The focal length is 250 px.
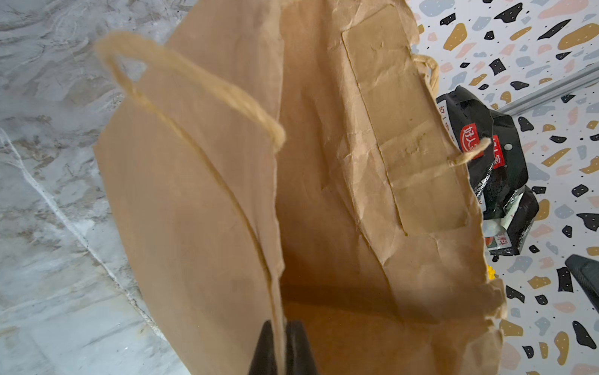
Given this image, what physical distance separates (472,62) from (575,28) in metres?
0.176

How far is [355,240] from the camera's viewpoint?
21.3 cm

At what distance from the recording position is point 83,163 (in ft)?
0.942

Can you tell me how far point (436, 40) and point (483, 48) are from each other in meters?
0.115

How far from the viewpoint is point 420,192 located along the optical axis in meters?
0.189

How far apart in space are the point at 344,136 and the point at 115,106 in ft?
1.010

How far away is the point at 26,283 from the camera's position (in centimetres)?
23.7

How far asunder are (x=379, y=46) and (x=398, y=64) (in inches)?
0.70

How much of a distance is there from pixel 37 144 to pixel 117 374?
253 mm

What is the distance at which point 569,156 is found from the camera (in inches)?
26.84

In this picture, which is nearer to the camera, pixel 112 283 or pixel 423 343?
pixel 423 343

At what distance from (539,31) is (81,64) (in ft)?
2.790

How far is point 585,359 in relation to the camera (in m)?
0.590

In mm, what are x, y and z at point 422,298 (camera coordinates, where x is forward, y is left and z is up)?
(191, -90, -77)

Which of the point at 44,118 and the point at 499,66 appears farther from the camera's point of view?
the point at 499,66

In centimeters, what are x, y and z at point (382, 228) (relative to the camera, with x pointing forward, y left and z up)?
(20.4, -6.5, -3.1)

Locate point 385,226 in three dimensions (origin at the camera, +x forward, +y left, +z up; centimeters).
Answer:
(20.3, -6.7, -2.9)

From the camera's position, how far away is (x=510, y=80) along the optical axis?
69.9 cm

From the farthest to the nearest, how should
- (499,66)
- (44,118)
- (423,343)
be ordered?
(499,66)
(44,118)
(423,343)

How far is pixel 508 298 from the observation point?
0.703 metres

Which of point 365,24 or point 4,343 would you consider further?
point 4,343

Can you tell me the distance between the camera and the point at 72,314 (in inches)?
9.86

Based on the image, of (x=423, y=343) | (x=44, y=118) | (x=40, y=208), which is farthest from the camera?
(x=44, y=118)
